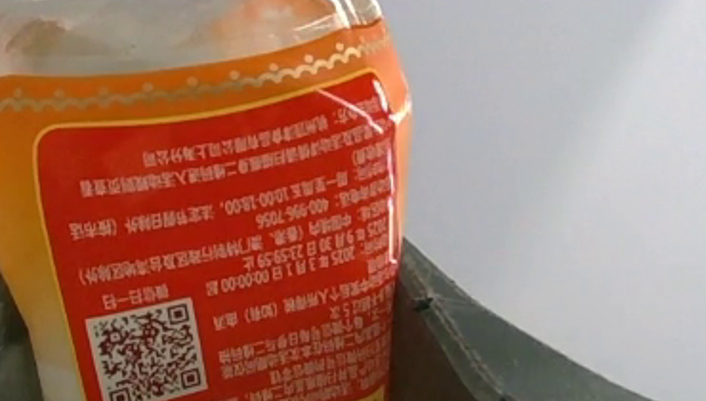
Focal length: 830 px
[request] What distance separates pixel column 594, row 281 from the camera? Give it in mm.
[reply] Roughly 860 mm.
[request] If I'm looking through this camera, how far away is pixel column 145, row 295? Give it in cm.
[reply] Roughly 10.2 cm.
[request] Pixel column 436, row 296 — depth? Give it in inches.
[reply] Roughly 4.3 in.
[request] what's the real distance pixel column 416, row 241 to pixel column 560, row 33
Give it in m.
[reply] Roughly 0.280 m.
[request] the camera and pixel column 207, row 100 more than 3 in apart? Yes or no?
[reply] Yes.
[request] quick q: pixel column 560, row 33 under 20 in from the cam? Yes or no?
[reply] No.
